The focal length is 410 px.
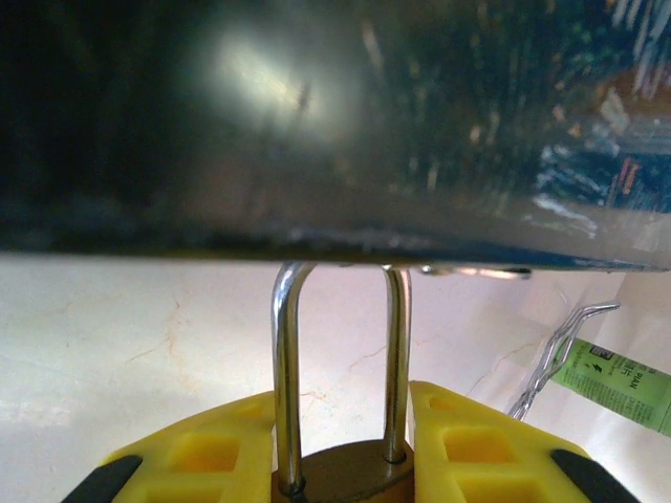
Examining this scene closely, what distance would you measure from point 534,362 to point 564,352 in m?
0.059

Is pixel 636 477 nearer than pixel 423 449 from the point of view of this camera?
No

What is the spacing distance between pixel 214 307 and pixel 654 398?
15.24 inches

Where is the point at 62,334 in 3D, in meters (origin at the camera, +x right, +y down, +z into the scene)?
(-0.062, 0.019, 0.092)

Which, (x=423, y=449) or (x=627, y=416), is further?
(x=627, y=416)

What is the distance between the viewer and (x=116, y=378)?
0.341ft

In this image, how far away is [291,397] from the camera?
75mm

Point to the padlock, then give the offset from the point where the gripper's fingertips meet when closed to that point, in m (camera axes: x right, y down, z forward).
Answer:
[341, 474], offset (-0.001, 0.007, -0.018)

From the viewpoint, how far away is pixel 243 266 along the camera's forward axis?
0.120m

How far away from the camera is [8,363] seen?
0.087 metres

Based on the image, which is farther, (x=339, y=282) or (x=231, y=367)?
(x=339, y=282)

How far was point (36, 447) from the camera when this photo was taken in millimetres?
96

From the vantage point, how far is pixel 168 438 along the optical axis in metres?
0.068

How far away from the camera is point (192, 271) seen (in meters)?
0.109

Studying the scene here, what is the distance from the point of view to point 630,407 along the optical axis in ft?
1.143

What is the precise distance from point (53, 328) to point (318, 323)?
8.2cm

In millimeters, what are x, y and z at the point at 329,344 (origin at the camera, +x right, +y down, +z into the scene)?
(-2, 35, 157)
